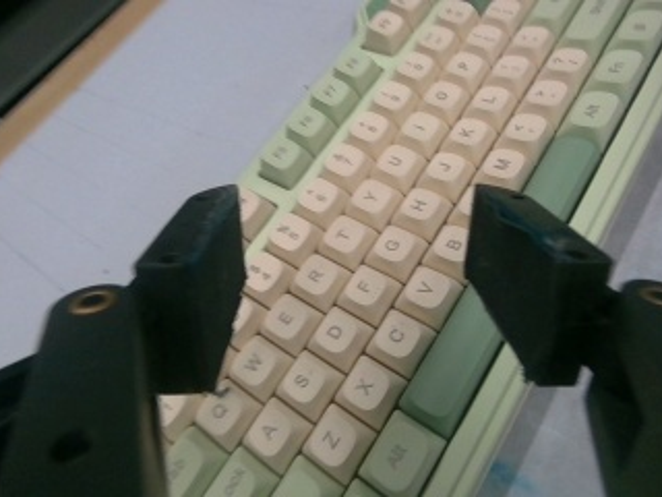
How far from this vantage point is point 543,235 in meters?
0.084

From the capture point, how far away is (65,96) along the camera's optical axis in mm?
372

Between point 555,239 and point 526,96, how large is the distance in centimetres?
11.9

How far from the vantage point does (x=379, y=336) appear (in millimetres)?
148

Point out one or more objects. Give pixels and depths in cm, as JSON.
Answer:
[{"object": "green space bar", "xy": [458, 359], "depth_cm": 13.8}, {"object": "letter rows", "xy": [381, 249], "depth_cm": 16.3}]

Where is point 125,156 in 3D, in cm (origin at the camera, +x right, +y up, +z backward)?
(-13.4, 6.0, -29.2)

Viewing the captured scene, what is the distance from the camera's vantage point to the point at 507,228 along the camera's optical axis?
0.092m

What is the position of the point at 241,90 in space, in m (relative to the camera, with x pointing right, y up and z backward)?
(-0.058, 0.102, -0.289)

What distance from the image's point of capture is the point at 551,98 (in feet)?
0.569

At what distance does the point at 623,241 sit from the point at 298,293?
12.4 cm

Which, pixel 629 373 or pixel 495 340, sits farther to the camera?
pixel 495 340

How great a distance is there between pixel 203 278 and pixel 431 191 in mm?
110

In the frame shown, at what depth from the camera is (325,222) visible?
17.6 centimetres

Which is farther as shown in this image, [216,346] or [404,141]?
[404,141]

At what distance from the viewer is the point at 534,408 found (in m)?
0.150

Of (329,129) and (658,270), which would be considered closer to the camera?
(658,270)

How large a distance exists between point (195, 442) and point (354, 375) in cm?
5.7

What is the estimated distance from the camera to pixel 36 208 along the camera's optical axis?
293mm
